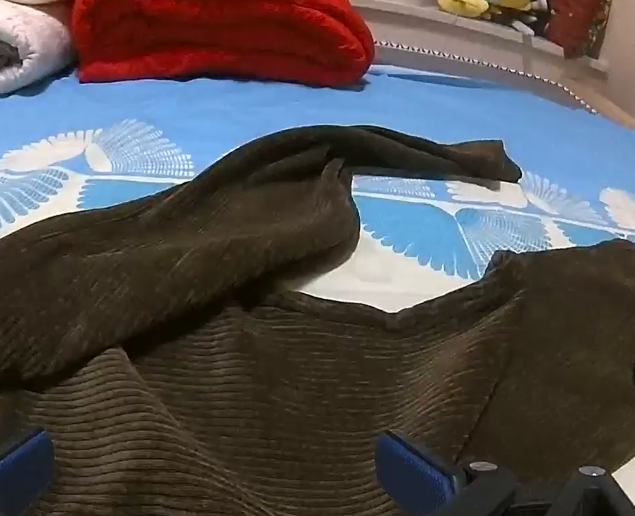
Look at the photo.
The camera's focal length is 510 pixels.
the spot at (69,172) depth (from camera) ... 551 mm
the spot at (269,387) distance from viewpoint ... 329 mm
the spot at (429,216) depth ... 585 mm
